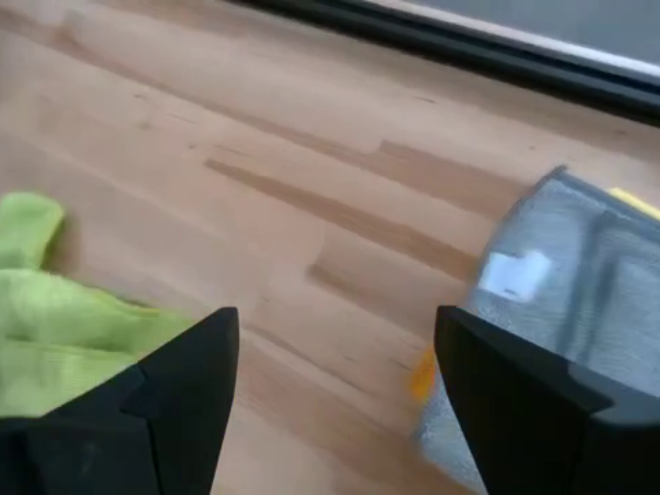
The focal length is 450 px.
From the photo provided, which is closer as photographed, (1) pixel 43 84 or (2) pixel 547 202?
(2) pixel 547 202

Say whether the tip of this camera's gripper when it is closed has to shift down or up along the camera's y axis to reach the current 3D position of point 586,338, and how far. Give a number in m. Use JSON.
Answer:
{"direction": "down", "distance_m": 0.025}

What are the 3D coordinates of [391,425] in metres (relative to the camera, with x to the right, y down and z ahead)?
(0.036, 0.107, 0.270)

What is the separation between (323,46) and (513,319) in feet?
0.83

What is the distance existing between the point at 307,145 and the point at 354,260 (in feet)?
0.31

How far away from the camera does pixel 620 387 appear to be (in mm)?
69

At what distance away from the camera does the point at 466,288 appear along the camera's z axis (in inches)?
11.30

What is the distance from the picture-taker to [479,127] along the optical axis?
0.32 m

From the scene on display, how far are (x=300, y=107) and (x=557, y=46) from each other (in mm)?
186

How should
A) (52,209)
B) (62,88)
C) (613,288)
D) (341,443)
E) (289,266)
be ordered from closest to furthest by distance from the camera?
(613,288) → (341,443) → (289,266) → (52,209) → (62,88)

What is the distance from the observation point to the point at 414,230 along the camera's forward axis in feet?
0.99

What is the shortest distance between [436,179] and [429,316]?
0.309 ft

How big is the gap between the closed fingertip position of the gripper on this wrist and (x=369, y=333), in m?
0.18

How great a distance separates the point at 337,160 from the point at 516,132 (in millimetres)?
122

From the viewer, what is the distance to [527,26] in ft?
1.09

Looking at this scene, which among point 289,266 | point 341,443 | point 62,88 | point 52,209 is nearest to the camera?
point 341,443

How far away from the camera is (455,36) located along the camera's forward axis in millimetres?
328

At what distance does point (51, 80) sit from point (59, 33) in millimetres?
52

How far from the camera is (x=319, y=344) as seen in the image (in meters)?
0.29

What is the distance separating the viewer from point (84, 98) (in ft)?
1.23

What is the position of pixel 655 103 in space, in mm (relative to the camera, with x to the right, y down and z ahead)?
(201, -89, 290)

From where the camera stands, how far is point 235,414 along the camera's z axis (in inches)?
11.14

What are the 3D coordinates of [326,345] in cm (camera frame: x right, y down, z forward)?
(-0.3, 6.4, 28.8)

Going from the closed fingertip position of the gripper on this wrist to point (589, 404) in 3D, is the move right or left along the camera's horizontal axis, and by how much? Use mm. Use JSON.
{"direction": "right", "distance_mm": 33}

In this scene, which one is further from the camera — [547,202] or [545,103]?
[545,103]

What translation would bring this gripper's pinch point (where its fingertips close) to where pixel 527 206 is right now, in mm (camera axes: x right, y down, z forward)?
(98, -40, 125)
